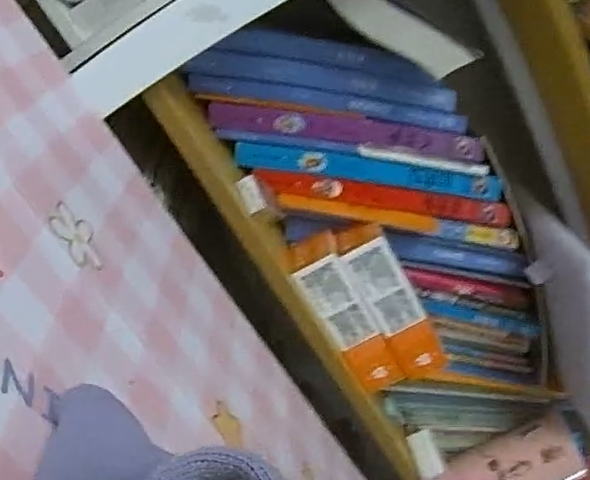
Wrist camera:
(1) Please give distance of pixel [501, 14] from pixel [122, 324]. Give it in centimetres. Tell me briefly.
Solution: Taking depth into account, pixel [501, 14] and pixel [122, 324] are 43.5 cm apart.
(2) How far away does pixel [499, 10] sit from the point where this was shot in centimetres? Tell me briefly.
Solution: The camera is separated from pixel [499, 10] by 53.8 cm.
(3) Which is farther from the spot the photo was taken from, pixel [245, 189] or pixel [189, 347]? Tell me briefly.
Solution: Of pixel [245, 189] and pixel [189, 347], the one farther from the camera is pixel [245, 189].
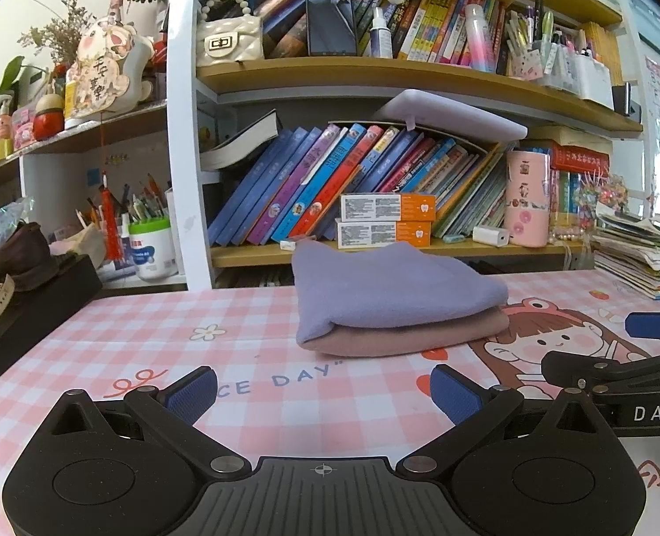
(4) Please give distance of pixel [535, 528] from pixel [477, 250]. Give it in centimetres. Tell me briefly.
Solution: Taking depth into account, pixel [535, 528] and pixel [477, 250] are 51.7 cm apart.
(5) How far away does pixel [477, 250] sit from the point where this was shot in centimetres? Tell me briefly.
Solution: The camera is separated from pixel [477, 250] by 50.0 cm.
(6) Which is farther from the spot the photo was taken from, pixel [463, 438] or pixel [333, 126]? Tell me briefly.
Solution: Of pixel [463, 438] and pixel [333, 126], the one farther from the camera is pixel [333, 126].
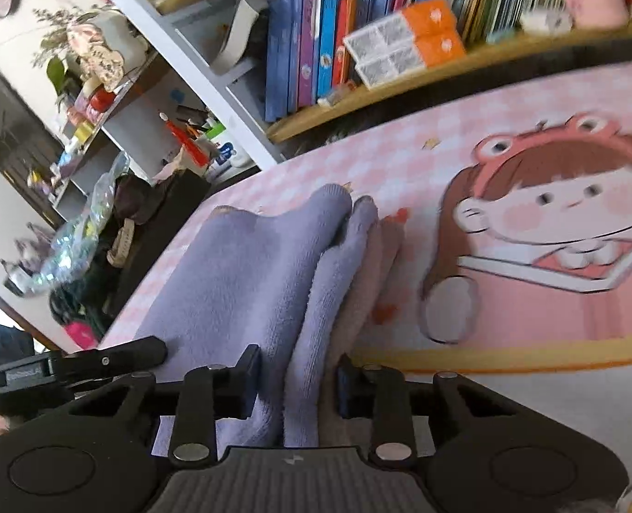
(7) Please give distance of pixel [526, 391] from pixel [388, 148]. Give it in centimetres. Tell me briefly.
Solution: Taking depth into account, pixel [526, 391] and pixel [388, 148] are 30.4 cm apart.
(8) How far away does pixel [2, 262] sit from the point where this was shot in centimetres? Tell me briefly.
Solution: The camera is separated from pixel [2, 262] by 172.2 cm.
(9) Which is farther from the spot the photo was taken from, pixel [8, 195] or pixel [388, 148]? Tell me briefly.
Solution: Of pixel [8, 195] and pixel [388, 148], the one farther from the camera is pixel [8, 195].
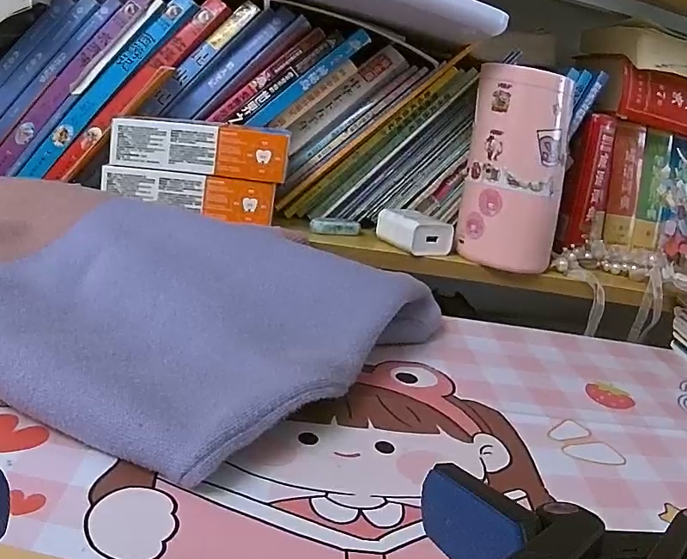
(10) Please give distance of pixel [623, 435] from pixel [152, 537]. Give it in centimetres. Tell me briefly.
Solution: Taking depth into account, pixel [623, 435] and pixel [152, 537] are 27.9 cm apart.
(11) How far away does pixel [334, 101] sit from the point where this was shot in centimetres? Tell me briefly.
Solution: The camera is separated from pixel [334, 101] by 56.6 cm.
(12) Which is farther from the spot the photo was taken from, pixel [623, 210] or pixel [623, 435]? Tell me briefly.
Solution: Of pixel [623, 210] and pixel [623, 435], the one farther from the camera is pixel [623, 210].
